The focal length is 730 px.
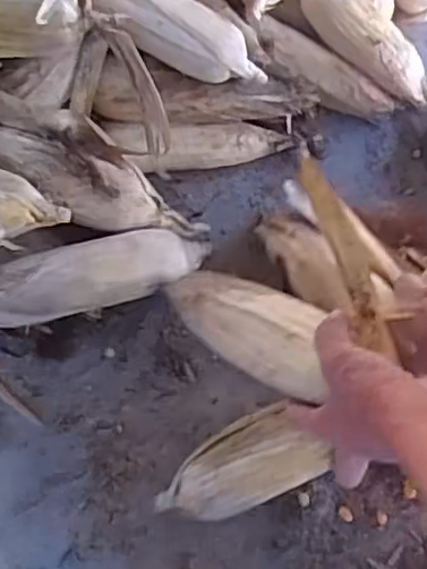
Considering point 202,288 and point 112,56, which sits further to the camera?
point 112,56

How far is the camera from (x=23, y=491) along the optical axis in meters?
0.661

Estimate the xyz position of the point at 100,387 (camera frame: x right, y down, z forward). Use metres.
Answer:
(-0.108, 0.096, 0.694)

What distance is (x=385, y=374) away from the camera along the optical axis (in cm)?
48.7

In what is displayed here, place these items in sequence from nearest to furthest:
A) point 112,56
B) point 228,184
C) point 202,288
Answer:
1. point 202,288
2. point 112,56
3. point 228,184

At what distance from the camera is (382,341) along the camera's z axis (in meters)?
0.554

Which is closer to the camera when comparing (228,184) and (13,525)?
(13,525)

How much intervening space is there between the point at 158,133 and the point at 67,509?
351 mm

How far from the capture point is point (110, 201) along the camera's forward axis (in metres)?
0.655

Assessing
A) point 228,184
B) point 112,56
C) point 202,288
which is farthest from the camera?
point 228,184

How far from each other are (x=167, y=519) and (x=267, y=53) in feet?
1.477

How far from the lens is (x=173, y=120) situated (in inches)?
28.10

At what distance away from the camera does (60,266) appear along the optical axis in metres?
0.628

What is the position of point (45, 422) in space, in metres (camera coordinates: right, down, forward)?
(-0.157, 0.127, 0.678)

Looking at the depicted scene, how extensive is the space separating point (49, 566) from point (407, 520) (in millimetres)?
313

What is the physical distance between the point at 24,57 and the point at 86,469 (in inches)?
14.74

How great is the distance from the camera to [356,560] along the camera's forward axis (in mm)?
652

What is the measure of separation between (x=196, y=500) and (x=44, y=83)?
0.392 m

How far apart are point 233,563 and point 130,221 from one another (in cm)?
31.5

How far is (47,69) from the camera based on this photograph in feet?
2.136

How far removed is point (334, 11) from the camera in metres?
0.739

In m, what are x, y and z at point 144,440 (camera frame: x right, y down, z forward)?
(-0.065, 0.143, 0.679)
